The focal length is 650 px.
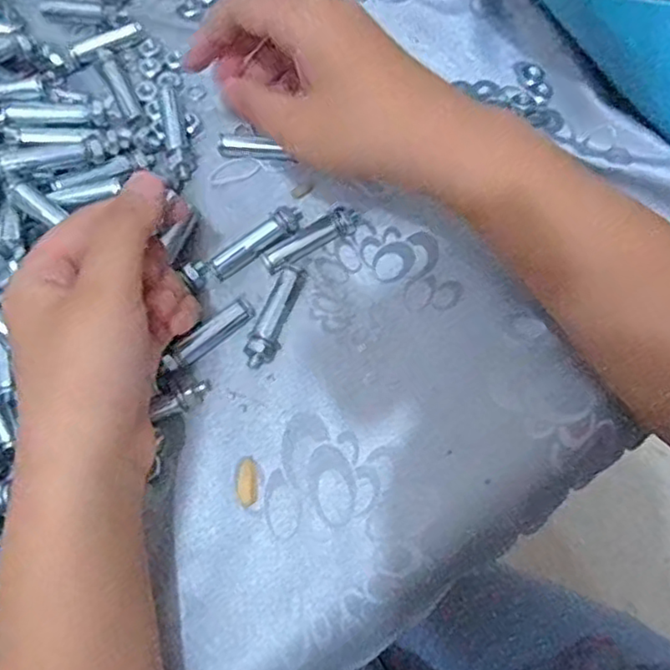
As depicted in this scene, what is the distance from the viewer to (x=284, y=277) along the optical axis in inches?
12.86

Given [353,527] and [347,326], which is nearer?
[353,527]

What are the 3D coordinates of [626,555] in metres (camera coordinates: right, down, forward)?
(0.451, 0.342, 1.009)

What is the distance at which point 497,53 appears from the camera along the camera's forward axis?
38.2 centimetres

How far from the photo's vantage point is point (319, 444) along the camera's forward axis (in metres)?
0.303

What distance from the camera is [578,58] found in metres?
0.368

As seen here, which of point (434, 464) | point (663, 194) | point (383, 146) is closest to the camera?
point (383, 146)

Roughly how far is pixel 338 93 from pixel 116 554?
7.83 inches

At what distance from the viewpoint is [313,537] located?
0.947ft

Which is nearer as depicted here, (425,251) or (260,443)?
(260,443)

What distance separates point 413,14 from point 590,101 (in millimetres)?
118

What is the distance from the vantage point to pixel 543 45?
14.88 inches

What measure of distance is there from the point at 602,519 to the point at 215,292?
0.902 metres

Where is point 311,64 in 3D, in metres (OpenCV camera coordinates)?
(-0.010, -0.111, 0.270)

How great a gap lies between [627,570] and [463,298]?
0.867 meters

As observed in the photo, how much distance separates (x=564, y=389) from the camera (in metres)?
0.312

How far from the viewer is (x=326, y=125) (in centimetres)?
27.6

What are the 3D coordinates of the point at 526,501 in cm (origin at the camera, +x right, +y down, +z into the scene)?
(8.9, 7.8, 30.4)

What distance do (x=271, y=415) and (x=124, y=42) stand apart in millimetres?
242

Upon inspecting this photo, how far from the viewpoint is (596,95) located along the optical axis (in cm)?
36.1

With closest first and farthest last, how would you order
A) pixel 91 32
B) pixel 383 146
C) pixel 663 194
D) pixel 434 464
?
pixel 383 146 → pixel 434 464 → pixel 663 194 → pixel 91 32

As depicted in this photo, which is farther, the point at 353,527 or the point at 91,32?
the point at 91,32

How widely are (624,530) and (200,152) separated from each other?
931mm
